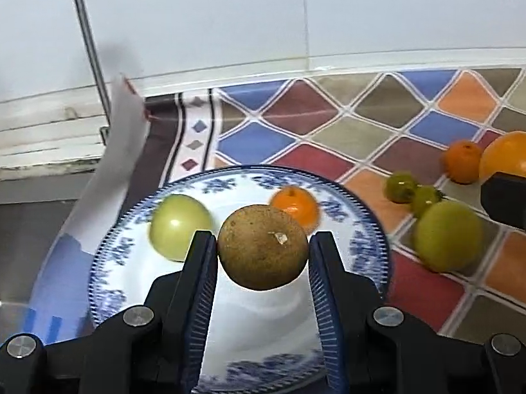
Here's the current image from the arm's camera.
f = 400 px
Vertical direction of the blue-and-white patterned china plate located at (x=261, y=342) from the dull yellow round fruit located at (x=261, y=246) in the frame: down
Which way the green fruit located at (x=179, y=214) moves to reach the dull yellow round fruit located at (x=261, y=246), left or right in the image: right.
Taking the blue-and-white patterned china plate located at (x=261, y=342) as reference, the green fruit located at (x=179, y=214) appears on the left side in the photo.
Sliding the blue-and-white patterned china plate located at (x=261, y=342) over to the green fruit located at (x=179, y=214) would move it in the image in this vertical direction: up.
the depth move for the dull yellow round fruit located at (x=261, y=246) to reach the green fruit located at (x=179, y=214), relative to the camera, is farther
